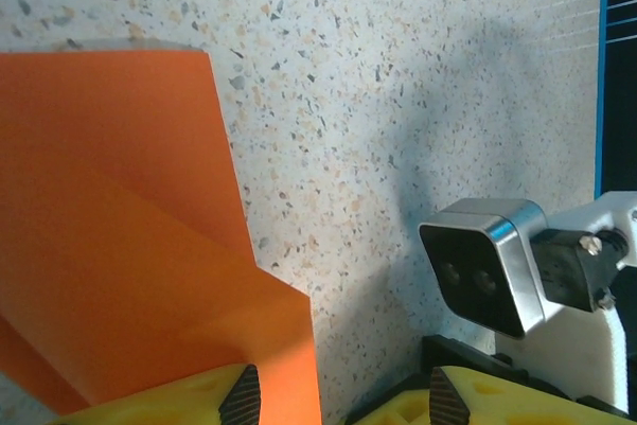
Give me the fingertip distance to the layered orange paper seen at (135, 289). A rough figure will do. -> Around 2 inches to the layered orange paper.
